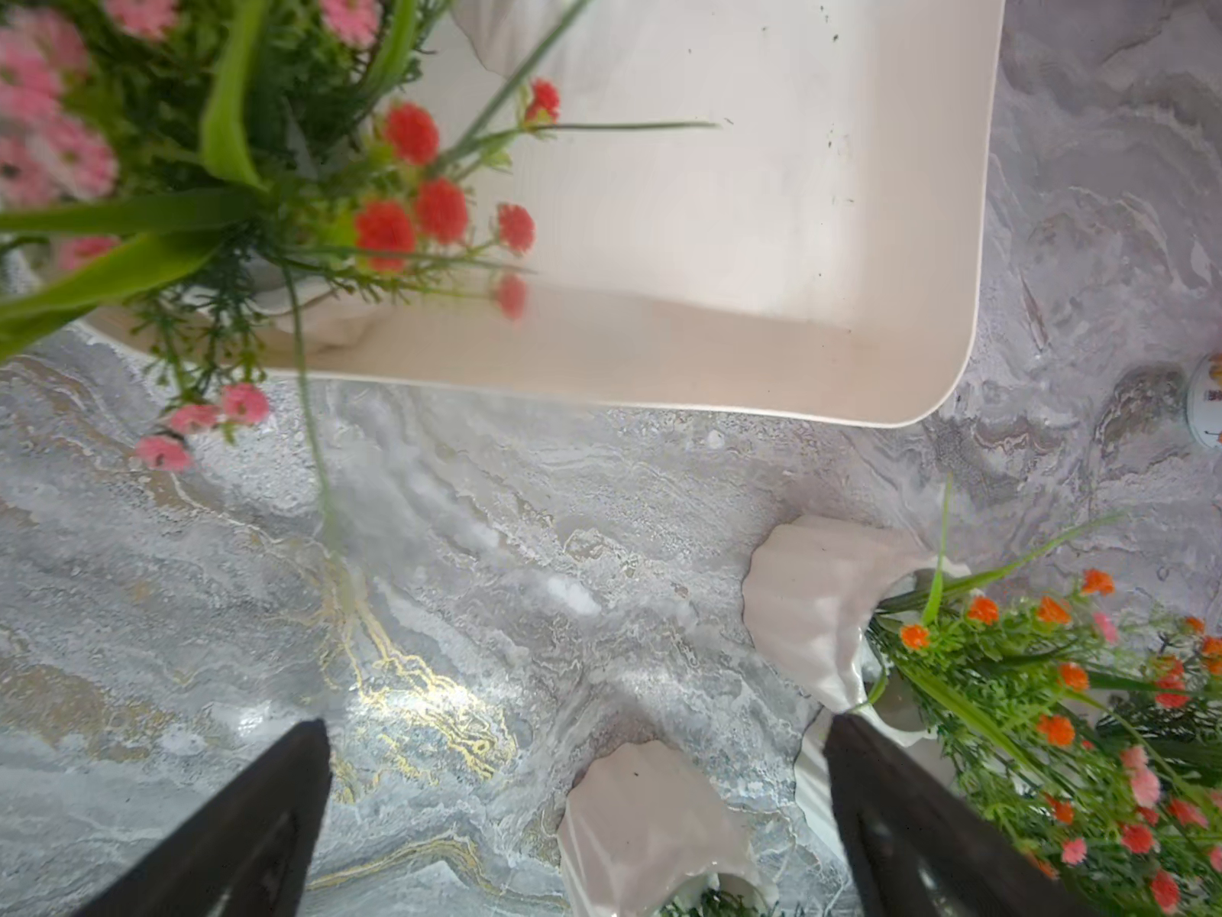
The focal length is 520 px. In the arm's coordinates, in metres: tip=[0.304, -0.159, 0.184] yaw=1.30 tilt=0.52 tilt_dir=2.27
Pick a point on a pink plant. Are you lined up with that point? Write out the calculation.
Pink plant: pixel (18, 81)
Spot straight below the gripper: (477, 542)
Gap right in the picture ~ -0.080 m
Gap up in the picture ~ 0.101 m
Picture right, in the arm's axes = (cos(yaw), sin(yaw)) = (cos(1.30), sin(1.30)) = (0.267, 0.964)
Picture up, in the arm's axes = (-sin(yaw), cos(yaw)) = (-0.964, 0.267)
Move = gap right * picture right + gap up * picture up = -0.080 * (0.267, 0.964) + 0.101 * (-0.964, 0.267) = (-0.119, -0.050) m
New position = tip + move = (0.304, -0.159) + (-0.119, -0.050) = (0.185, -0.209) m
Length of the move = sqrt((-0.119)**2 + (-0.050)**2) = 0.129 m
Lined up (within 0.02 m)? 0.129 >= 0.02, so no
